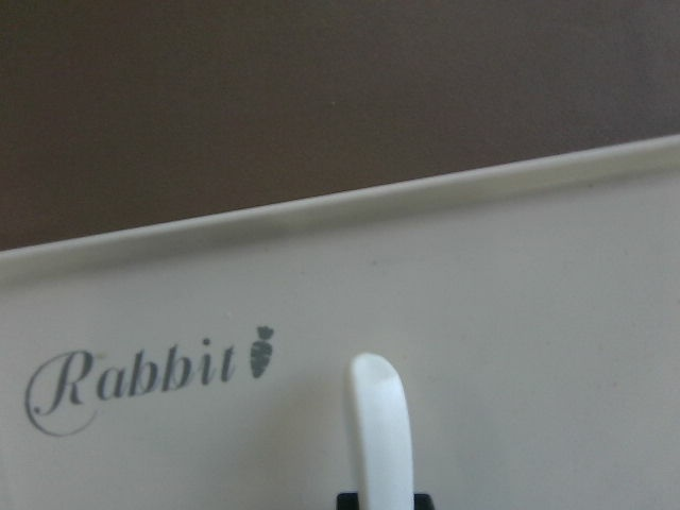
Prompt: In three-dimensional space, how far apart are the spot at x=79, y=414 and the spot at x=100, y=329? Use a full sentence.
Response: The distance separating the spot at x=79, y=414 and the spot at x=100, y=329 is roughly 3.0 cm.

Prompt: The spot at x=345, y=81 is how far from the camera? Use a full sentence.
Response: The spot at x=345, y=81 is at a depth of 15.8 cm.

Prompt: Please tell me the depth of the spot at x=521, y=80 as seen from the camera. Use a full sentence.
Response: The photo places the spot at x=521, y=80 at a depth of 15.5 cm.

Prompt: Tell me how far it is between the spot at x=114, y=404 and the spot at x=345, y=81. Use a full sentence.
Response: The segment joining the spot at x=114, y=404 and the spot at x=345, y=81 has a length of 13.1 cm.

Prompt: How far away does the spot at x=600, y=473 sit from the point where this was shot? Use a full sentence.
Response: The spot at x=600, y=473 appears at a camera distance of 15.7 cm.

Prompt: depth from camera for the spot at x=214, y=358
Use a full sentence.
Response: The spot at x=214, y=358 appears at a camera distance of 16.1 cm.

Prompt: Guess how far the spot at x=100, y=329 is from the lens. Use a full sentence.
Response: Relative to the camera, the spot at x=100, y=329 sits at a depth of 16.2 cm.

